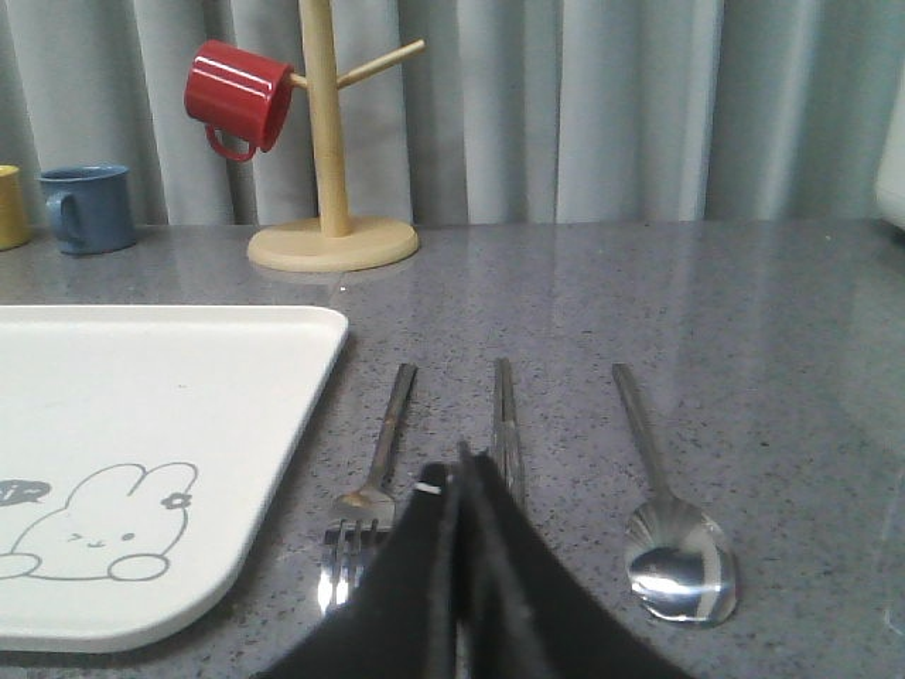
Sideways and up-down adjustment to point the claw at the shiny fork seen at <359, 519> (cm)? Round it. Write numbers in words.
Four centimetres left, nine centimetres down.
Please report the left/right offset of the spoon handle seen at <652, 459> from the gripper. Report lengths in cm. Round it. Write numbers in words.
Eight centimetres right.
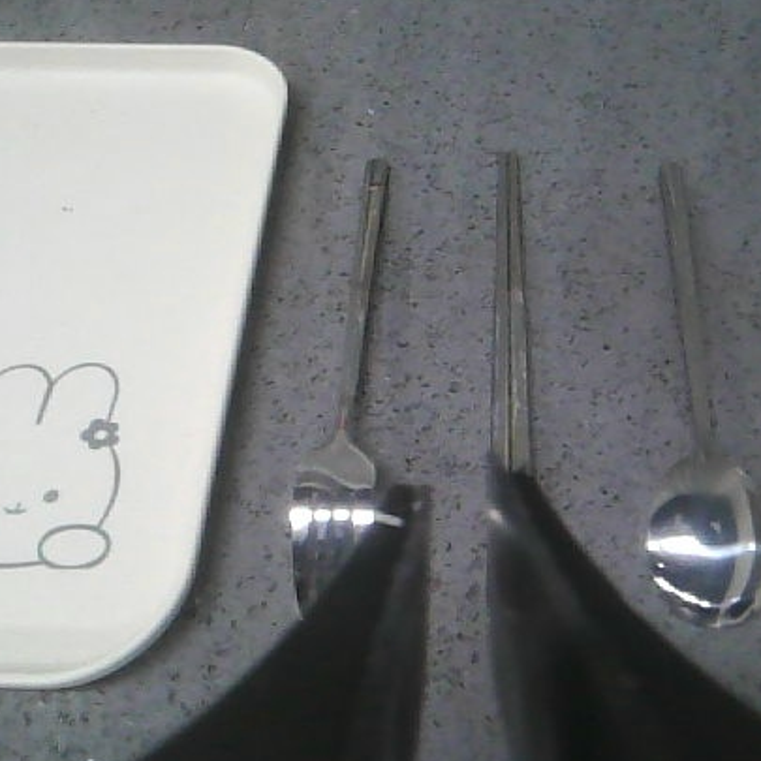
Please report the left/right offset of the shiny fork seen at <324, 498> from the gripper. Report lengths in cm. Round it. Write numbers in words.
Four centimetres left.
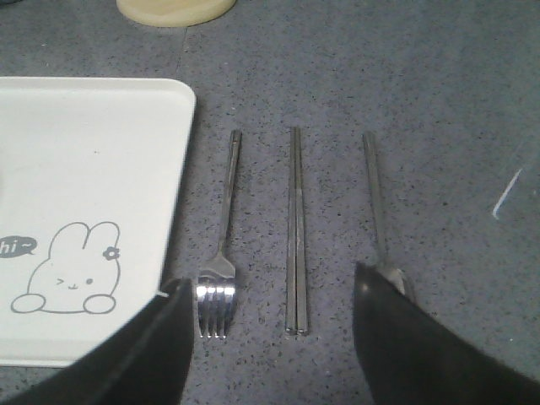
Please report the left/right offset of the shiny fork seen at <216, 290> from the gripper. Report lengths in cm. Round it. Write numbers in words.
Four centimetres left.
